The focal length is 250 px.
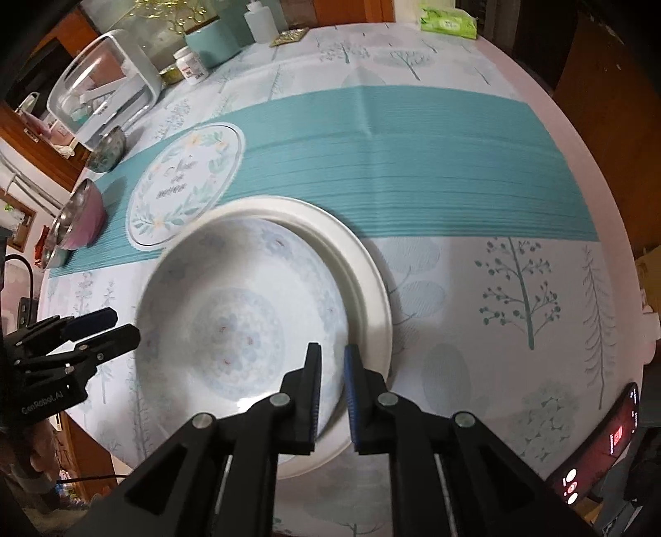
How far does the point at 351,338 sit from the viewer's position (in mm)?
156

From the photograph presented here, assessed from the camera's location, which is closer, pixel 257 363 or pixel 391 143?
pixel 257 363

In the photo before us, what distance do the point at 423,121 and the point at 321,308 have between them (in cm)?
22.9

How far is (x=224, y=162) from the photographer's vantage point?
25.0 centimetres

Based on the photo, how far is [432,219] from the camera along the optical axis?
188 mm

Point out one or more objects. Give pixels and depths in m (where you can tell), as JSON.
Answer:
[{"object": "white clear-fronted box", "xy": [103, 91]}, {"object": "steel bowl", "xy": [108, 149]}, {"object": "phone", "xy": [611, 438]}, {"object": "flowered white plate", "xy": [231, 313], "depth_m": 0.178}, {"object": "big white plate", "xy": [372, 281], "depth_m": 0.167}]

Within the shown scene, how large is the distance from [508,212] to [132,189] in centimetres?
48.8

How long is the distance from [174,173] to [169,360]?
0.243 meters

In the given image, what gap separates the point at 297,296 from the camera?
0.168 metres

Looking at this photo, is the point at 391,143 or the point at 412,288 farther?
the point at 391,143

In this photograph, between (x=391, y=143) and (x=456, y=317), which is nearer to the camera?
(x=456, y=317)

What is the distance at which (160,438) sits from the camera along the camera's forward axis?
0.173 m

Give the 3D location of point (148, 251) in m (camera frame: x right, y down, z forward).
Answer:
(-0.212, -0.038, 0.236)

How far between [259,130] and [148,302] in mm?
228

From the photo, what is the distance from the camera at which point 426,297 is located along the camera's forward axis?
17.3 centimetres

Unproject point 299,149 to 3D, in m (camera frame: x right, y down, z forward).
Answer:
(-0.033, -0.140, 0.233)

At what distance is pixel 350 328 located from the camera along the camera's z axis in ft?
0.522

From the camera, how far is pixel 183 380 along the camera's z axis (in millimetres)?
167
